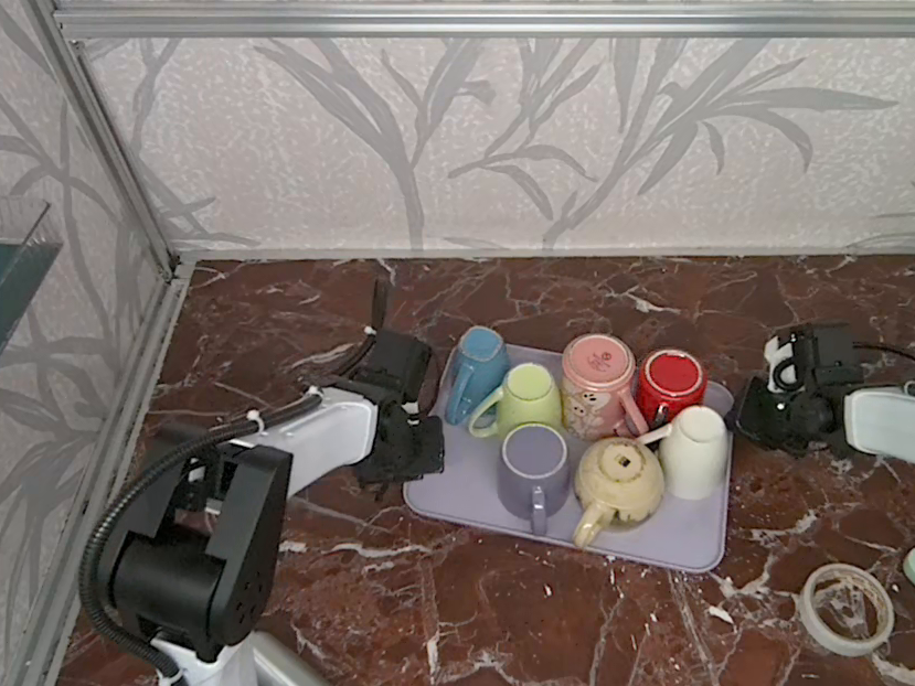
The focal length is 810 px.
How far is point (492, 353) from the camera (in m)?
0.995
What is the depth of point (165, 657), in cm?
54.3
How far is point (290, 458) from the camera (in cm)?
54.4
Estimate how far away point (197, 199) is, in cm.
119.8
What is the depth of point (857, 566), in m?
0.899
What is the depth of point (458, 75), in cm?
105.1
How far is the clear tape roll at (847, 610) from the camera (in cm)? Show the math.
Endpoints: (847, 564), (847, 656)
True size ≈ 10.2 cm
Size in the image = 656 - 564 = 92 px
Distance = focal length * true size / size in the image = 810 * 10.2 / 92 = 89.8 cm
